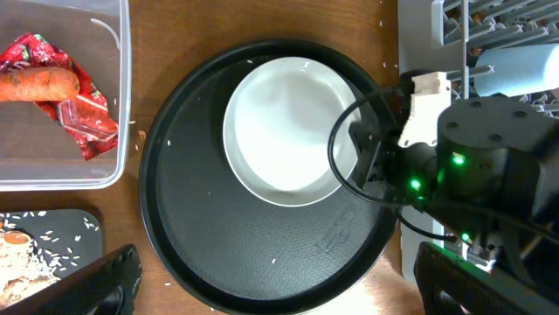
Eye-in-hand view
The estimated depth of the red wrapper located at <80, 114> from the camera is 292 mm.
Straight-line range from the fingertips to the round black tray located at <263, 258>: 301 mm.
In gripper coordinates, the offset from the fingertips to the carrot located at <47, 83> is 219 mm to the left, 19 mm up and 197 mm forward.
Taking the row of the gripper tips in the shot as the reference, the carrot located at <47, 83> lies above it.
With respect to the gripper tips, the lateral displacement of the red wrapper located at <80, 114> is 207 mm to the left.
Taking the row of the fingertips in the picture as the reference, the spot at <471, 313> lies below it.
